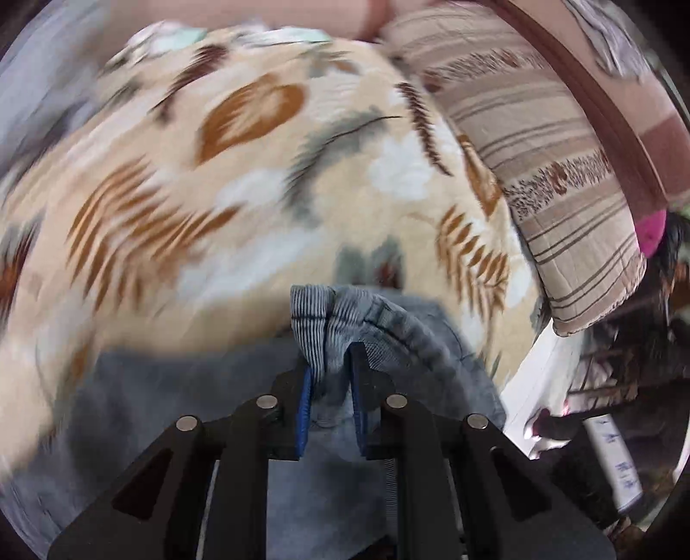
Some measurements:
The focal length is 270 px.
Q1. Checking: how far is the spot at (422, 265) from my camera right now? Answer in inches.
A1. 10

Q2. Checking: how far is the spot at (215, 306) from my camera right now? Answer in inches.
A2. 7

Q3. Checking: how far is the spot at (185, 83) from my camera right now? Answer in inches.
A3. 9

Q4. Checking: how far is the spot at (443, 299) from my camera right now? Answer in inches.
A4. 10

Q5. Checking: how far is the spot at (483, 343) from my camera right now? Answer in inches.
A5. 11

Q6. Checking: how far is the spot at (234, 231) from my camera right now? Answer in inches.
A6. 8

